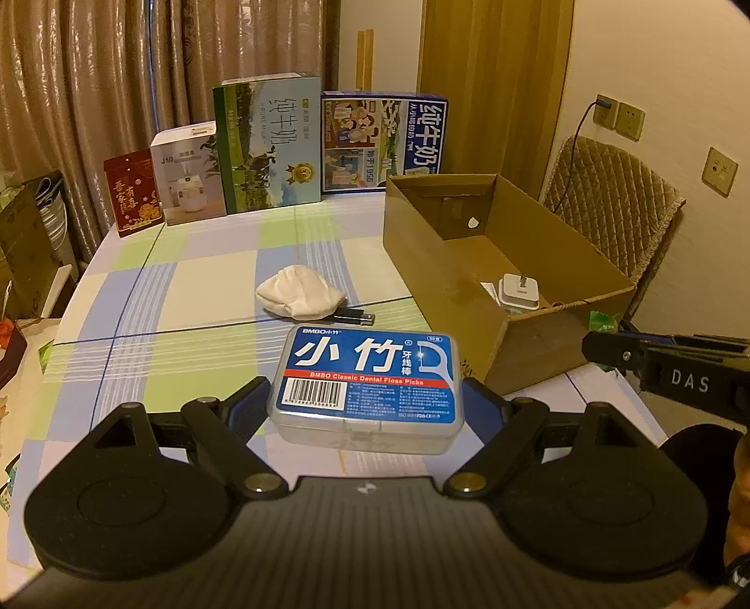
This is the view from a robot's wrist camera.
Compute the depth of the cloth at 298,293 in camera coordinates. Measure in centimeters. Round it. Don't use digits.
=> Forty-four centimetres
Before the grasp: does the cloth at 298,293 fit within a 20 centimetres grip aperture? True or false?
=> True
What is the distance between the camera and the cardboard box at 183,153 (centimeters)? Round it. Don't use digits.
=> Fifty-six centimetres
